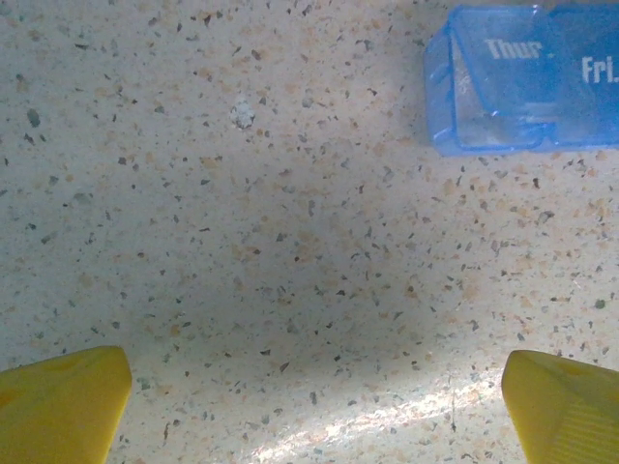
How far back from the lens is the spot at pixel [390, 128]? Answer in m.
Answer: About 0.123 m
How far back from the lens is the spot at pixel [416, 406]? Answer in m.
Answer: About 0.125 m
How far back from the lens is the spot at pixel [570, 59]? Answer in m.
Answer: About 0.104 m
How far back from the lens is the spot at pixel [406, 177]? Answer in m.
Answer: About 0.124 m
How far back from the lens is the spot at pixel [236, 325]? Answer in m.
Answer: About 0.121 m
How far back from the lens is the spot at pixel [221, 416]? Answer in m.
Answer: About 0.121 m
